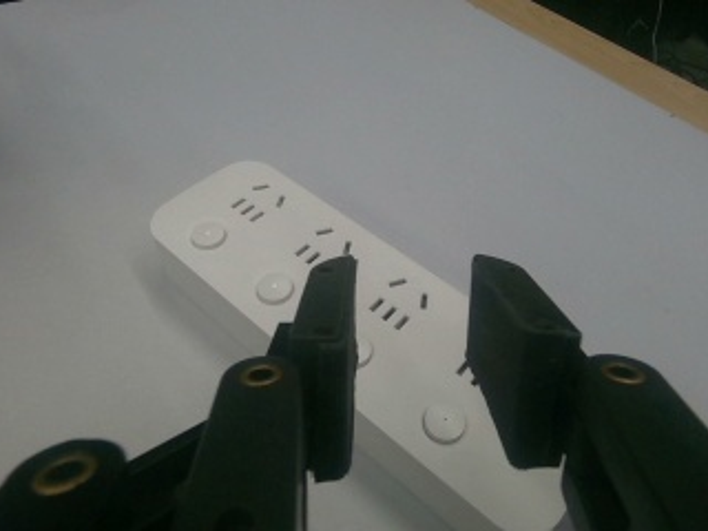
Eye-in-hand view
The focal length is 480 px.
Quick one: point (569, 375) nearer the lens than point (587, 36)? yes
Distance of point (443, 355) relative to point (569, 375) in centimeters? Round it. 11
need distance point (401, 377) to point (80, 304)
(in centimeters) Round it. 15
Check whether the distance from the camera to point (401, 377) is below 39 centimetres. yes
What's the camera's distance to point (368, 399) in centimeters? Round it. 17
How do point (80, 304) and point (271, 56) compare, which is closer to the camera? point (80, 304)
